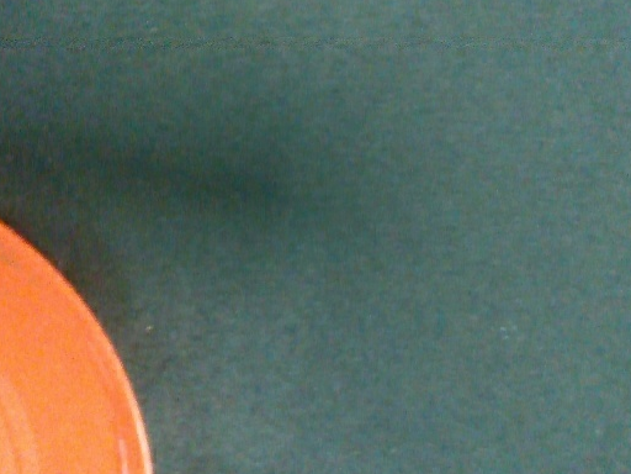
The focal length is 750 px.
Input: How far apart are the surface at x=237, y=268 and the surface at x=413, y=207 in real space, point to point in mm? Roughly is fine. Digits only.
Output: 54
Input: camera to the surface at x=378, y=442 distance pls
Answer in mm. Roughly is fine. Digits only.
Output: 216
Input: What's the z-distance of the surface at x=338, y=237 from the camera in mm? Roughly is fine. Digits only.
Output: 216
